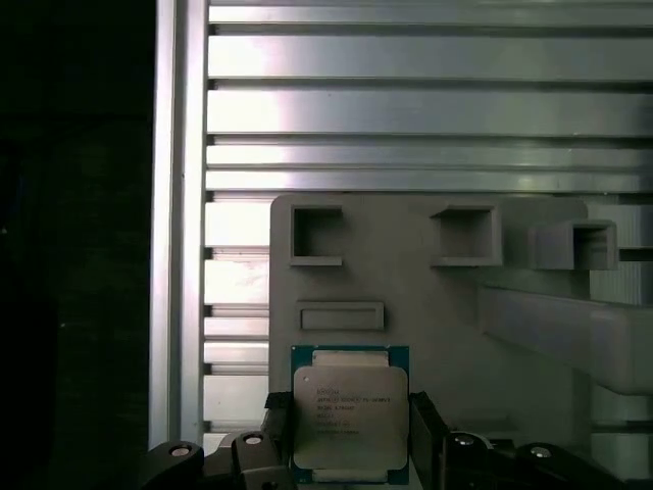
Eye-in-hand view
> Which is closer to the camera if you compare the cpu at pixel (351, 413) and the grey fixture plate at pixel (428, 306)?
the cpu
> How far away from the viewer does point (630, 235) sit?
282 millimeters
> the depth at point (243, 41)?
287 millimeters
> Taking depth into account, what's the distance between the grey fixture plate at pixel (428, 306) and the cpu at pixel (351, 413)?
140 millimeters
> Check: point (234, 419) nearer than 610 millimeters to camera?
yep
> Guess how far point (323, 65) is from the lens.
286 millimeters
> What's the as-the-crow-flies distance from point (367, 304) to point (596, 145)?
199 millimeters
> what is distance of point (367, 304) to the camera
263 millimeters
